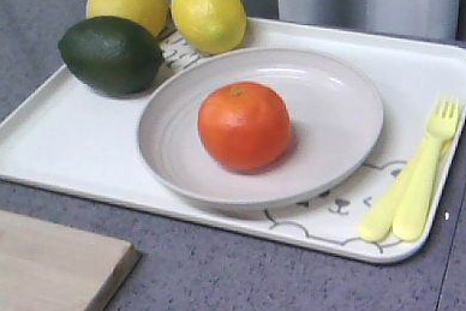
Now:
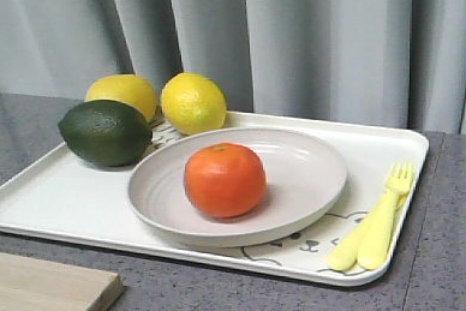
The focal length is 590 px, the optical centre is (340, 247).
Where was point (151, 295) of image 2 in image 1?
[169, 265]
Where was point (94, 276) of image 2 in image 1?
[106, 245]
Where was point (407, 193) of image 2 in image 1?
[453, 138]
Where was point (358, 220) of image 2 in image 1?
[395, 172]
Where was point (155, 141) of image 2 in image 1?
[168, 57]
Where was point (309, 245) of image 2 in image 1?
[338, 205]
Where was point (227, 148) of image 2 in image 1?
[245, 91]
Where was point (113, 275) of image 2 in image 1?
[126, 245]
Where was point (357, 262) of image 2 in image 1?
[392, 231]
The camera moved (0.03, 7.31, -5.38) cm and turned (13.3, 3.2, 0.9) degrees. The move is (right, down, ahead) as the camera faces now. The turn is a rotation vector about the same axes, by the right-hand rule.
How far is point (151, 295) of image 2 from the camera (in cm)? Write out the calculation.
Same point in image 1: (169, 265)
Lens distortion: small
Corrected for the turn = (169, 265) rotated by (-13.3, -3.2, -0.9) degrees = (127, 410)
Parallax in y = 410 - 295 = 115 px
Pixels from centre = 410 - 247 = 163 px
Depth = (focal length * move down - pixels from centre * move ahead) / parallax = (590 * 7.31 - 163 * (-5.38)) / 115 = (4312.9 - (-876.94)) / 115 = 5189.84 / 115 = 45.1 cm
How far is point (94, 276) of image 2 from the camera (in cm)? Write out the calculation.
Same point in image 1: (106, 245)
Lens distortion: small
Corrected for the turn = (106, 245) rotated by (-13.3, -3.2, -0.9) degrees = (61, 390)
Parallax in y = 390 - 276 = 114 px
Pixels from centre = 390 - 247 = 143 px
Depth = (focal length * move down - pixels from centre * move ahead) / parallax = (590 * 7.31 - 143 * (-5.38)) / 114 = (4312.9 - (-769.34)) / 114 = 5082.24 / 114 = 44.6 cm
